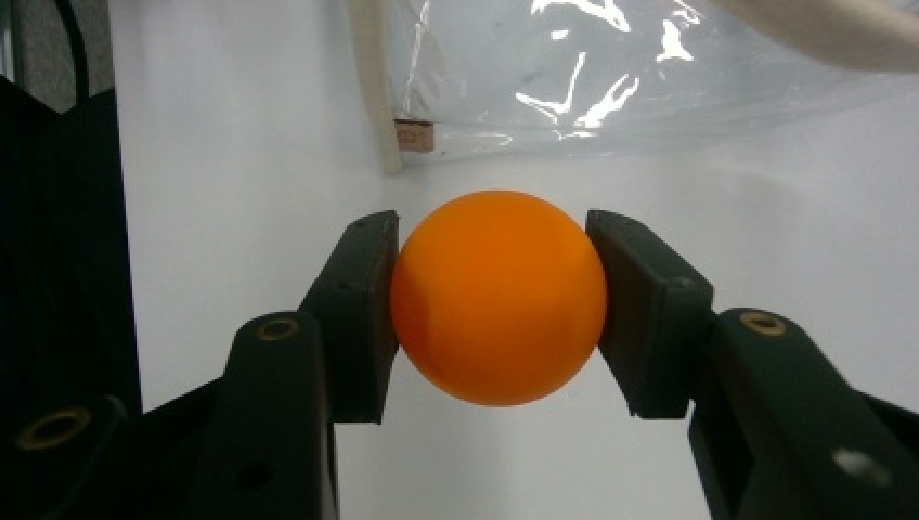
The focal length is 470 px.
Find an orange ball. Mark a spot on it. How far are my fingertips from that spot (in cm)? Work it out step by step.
Where the fingertips would meet: pixel (496, 287), depth: about 11.2 cm
Orange ball: pixel (499, 280), depth: about 8.3 cm
Ahead = object depth - fingertip depth = 8.3 - 11.2 = -2.9 cm
Right of the fingertips: about -0.2 cm
Down from the fingertips: about -0.3 cm
Total distance = sqrt(ahead^2 + right^2 + down^2) = sqrt((-2.9)^2 + (-0.2)^2 + (-0.3)^2) = 2.9 cm
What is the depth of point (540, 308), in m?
0.08
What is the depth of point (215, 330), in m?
0.27
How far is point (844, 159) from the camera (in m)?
0.24
